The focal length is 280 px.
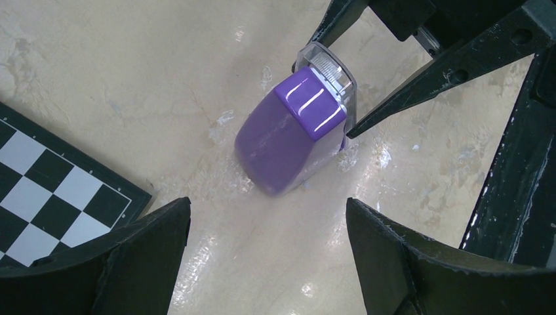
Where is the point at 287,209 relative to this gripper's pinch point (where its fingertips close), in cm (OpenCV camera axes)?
(1.4, 3.6, 19.6)

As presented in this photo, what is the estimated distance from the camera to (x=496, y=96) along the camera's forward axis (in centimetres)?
40.3

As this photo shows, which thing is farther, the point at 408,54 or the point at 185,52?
the point at 408,54

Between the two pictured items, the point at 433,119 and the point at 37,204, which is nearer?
the point at 37,204

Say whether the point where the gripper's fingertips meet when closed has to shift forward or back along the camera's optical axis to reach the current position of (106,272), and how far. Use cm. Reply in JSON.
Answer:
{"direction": "back", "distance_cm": 7.2}

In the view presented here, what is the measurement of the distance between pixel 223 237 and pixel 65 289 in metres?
0.277

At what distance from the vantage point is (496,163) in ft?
1.264

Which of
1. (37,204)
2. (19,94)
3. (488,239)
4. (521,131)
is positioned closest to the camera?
(37,204)

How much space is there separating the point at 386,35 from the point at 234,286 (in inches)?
15.25

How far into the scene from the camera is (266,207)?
342 mm

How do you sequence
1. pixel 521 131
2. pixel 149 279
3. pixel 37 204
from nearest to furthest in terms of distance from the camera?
1. pixel 149 279
2. pixel 37 204
3. pixel 521 131

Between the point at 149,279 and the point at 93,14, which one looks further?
the point at 93,14

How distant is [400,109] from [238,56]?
247 millimetres

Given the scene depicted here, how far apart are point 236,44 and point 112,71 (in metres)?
0.156

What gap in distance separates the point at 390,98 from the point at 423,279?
13.7 centimetres

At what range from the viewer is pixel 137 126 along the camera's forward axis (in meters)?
0.337

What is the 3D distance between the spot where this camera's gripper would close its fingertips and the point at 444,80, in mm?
124

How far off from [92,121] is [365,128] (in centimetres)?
31.5

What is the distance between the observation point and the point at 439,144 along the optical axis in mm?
382

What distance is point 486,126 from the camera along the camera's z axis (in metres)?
0.394

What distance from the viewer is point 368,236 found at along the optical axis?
11.3 centimetres

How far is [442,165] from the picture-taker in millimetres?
378

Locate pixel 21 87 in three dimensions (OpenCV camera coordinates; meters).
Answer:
(-0.306, -0.085, 0.327)

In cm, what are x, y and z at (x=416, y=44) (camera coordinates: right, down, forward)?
(19.1, -16.4, 39.9)

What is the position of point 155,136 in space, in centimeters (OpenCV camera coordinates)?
(-15.3, -2.9, 33.8)

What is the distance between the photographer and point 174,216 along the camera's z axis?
0.411ft

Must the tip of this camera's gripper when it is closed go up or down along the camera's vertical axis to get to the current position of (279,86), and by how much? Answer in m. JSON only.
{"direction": "up", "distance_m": 0.065}
